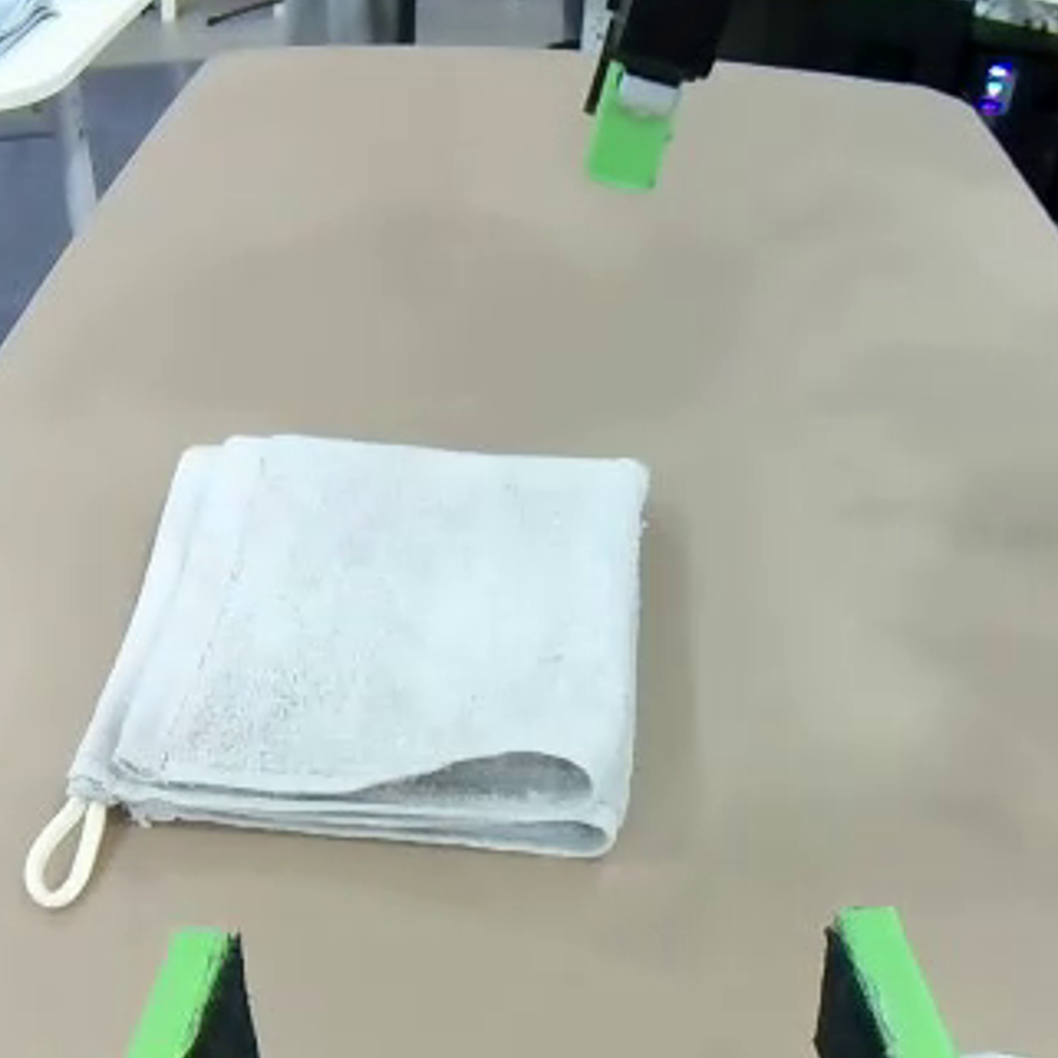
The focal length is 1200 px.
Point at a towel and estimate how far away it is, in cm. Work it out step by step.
Pixel: (387, 634)
Endpoints: (118, 668), (635, 698)
Apparent size = √((635 - 118)² + (698 - 668)²) = 518 px
Physical size ≈ 17.9 cm
Depth = focal length × physical size / apparent size = 1200 × 17.9 / 518 = 41.5 cm
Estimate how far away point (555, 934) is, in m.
0.346
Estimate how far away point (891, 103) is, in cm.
82.1
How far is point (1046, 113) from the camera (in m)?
2.415
